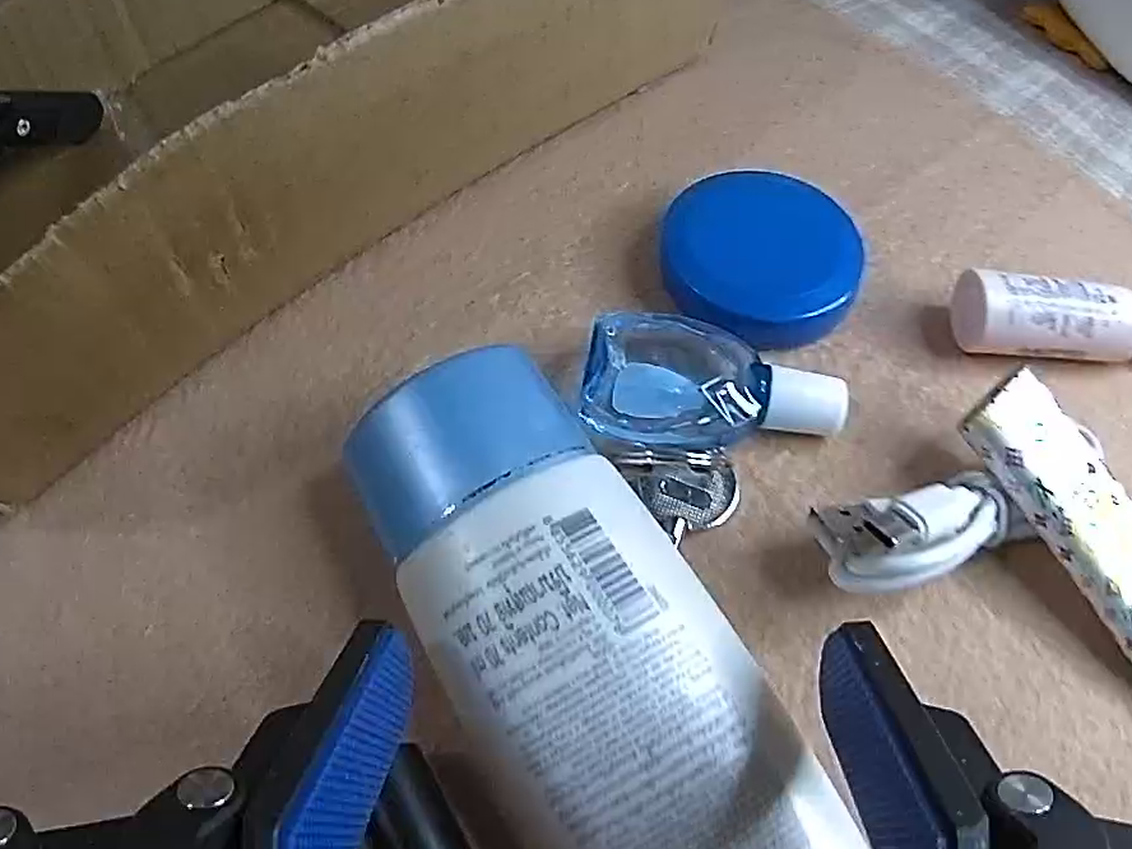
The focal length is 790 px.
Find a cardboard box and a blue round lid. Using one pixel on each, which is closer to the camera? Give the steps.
Cardboard box: pixel (230, 19), depth ≈ 25.4 cm
Blue round lid: pixel (761, 255), depth ≈ 17.8 cm
Compare the depths: 17.8 < 25.4
Closer to the camera: blue round lid
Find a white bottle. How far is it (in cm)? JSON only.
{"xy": [634, 733], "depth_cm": 11.2}
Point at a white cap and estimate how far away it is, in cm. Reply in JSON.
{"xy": [811, 404], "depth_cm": 16.0}
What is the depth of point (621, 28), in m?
0.193
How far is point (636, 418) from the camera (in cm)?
15.8
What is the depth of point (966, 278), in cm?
17.4
